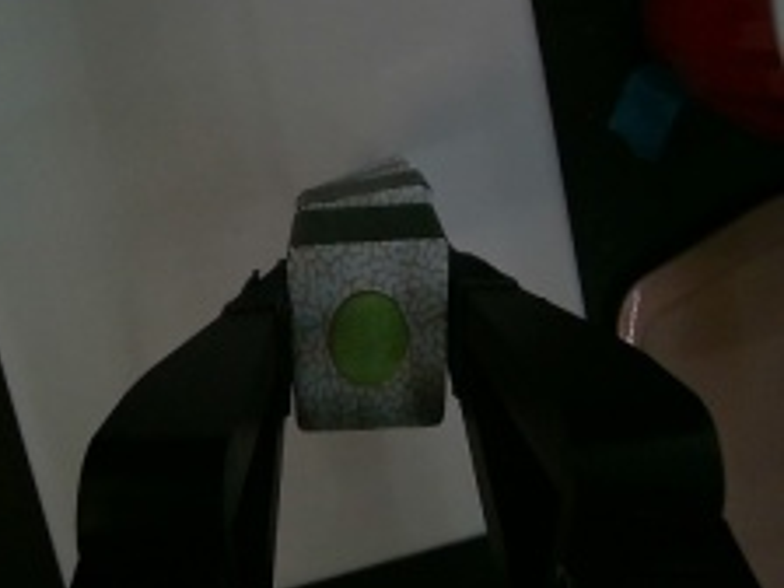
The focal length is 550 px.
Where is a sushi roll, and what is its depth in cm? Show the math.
Location: (376, 348)
Opposite edges: (292, 295), (446, 295)
Span in the image = 446 − 292 = 154 px
True span ≈ 3.3 cm
Depth = focal length × true span ÷ span in the image = 550 × 3.3 ÷ 154 = 11.8 cm
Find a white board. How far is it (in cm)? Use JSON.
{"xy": [169, 82], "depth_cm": 25.8}
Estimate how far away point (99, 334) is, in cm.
27.7
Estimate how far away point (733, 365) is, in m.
0.253
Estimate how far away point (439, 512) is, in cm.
27.3
